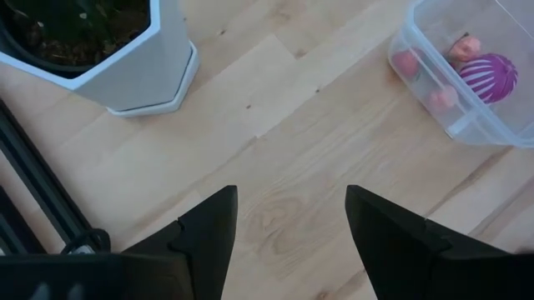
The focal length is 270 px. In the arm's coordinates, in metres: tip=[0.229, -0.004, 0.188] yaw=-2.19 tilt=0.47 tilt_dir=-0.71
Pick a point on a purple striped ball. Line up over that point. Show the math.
Purple striped ball: at (490, 74)
Spot straight below the gripper: (271, 191)
Offset right in the picture ≈ 0.231 m
Offset up in the picture ≈ 0.122 m
Picture right, in the arm's axes = (cos(yaw), sin(yaw)) = (cos(-2.19), sin(-2.19)) = (-0.580, -0.814)
Picture up, in the arm's axes = (-sin(yaw), cos(yaw)) = (0.814, -0.580)
Move = offset right × picture right + offset up × picture up = 0.231 × (-0.580, -0.814) + 0.122 × (0.814, -0.580) = (-0.035, -0.259) m
New position = tip + move = (0.229, -0.004) + (-0.035, -0.259) = (0.194, -0.263) m
Length of the move = √((-0.035)² + (-0.259)²) = 0.261 m
Lined up already (within 0.02 m)? 0.261 ≥ 0.02, so no
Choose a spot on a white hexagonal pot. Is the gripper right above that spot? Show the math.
White hexagonal pot: at (138, 82)
Spot straight below the gripper: (271, 191)
Offset right in the picture ≈ -0.120 m
Offset up in the picture ≈ 0.095 m
Picture right, in the arm's axes = (cos(yaw), sin(yaw)) = (cos(-2.19), sin(-2.19)) = (-0.580, -0.814)
Picture up, in the arm's axes = (-sin(yaw), cos(yaw)) = (0.814, -0.580)
Move = offset right × picture right + offset up × picture up = -0.120 × (-0.580, -0.814) + 0.095 × (0.814, -0.580) = (0.147, 0.043) m
New position = tip + move = (0.229, -0.004) + (0.147, 0.043) = (0.376, 0.039) m
Length of the move = √(0.147² + 0.043²) = 0.153 m
Lined up (within 0.02 m)? 0.153 ≥ 0.02, so no
